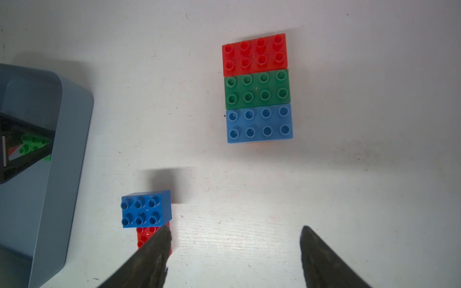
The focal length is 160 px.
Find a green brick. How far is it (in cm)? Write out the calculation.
Pixel: (256, 88)
Opposite edges: (225, 92), (289, 85)
Apparent span = √((289 - 225)² + (92 - 85)²) = 64 px
True span ≈ 6.3 cm
Distance = focal length × true span / apparent span = 160 × 6.3 / 64 = 15.8 cm
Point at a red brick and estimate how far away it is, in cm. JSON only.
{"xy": [254, 54], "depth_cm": 16.1}
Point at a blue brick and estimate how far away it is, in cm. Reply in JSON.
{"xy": [260, 123], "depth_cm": 15.6}
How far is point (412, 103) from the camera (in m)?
0.172
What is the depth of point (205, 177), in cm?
20.3
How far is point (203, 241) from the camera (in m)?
0.201
